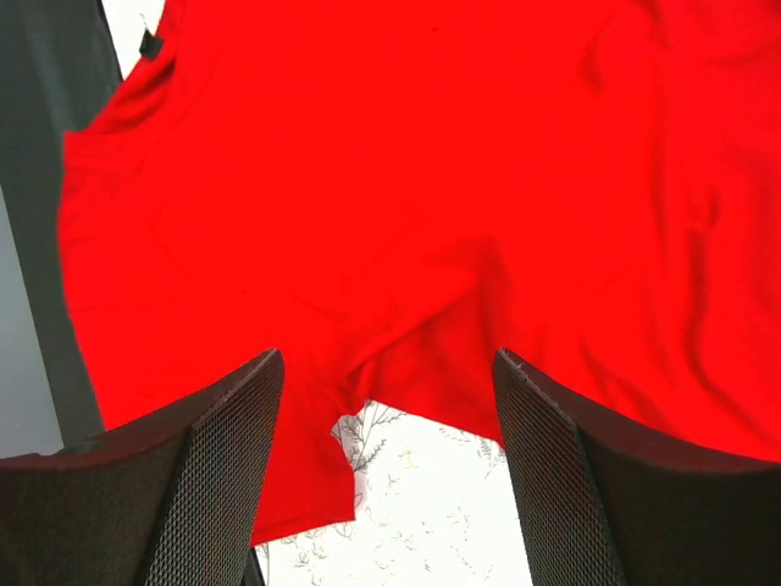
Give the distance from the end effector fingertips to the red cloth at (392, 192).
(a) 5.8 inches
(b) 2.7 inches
a
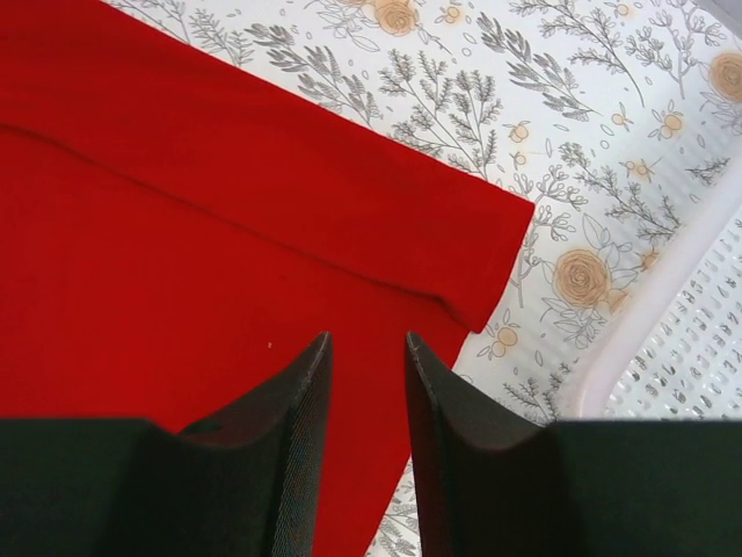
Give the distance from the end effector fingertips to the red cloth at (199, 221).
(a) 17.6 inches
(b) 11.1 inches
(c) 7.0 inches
c
